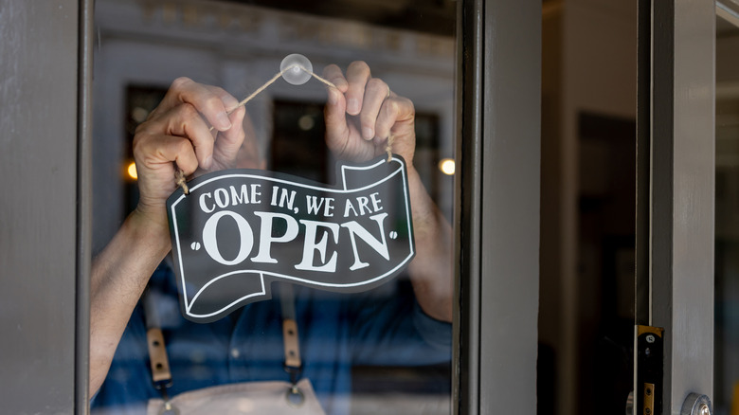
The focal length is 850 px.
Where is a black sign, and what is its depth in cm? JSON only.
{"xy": [288, 233], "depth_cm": 92.2}
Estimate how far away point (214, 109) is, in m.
0.900
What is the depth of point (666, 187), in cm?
97.6
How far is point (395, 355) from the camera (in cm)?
108.0
